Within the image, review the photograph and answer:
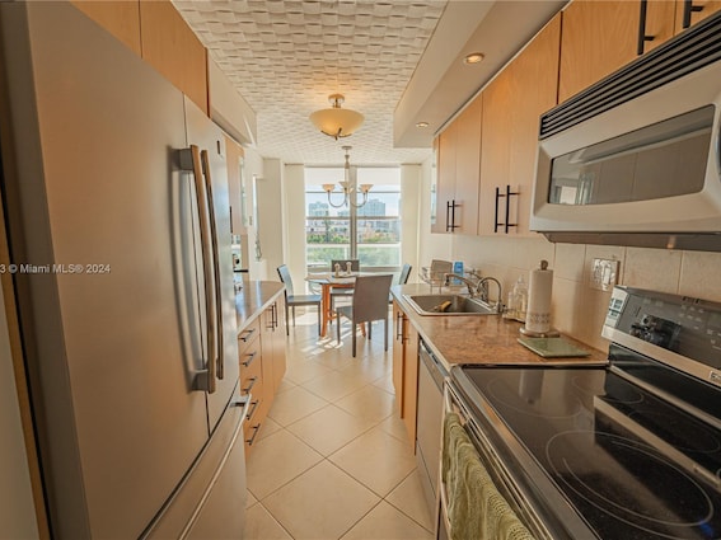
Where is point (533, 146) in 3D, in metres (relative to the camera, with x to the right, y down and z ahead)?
(0.72, -0.52, 1.40)

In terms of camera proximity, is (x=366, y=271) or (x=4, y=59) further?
(x=366, y=271)

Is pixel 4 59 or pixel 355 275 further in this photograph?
pixel 355 275

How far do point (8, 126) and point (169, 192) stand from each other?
35cm

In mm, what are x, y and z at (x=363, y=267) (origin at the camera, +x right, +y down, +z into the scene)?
(41, -49, 6092)

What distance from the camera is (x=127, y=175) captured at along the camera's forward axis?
705mm

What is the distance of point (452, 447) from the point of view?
3.45ft

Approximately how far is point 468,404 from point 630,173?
2.47 feet

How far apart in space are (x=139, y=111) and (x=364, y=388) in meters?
2.74

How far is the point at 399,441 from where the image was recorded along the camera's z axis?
2262mm

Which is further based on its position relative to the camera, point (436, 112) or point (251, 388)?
point (436, 112)

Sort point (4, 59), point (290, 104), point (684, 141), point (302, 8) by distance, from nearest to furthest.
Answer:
point (4, 59) < point (684, 141) < point (302, 8) < point (290, 104)

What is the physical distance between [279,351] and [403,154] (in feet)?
11.3

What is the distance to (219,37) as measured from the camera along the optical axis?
192 centimetres

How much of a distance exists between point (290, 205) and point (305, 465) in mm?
4377

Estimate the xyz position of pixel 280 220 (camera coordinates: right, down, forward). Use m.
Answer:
(-1.30, -0.80, 5.34)

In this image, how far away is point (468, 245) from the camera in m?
2.97

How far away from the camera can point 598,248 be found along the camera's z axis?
139cm

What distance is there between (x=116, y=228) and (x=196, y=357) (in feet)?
1.59

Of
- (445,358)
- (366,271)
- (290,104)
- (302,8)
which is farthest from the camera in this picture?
(366,271)

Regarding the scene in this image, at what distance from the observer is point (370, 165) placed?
578cm

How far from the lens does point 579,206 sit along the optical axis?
1.01 metres

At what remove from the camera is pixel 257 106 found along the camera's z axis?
2987 mm
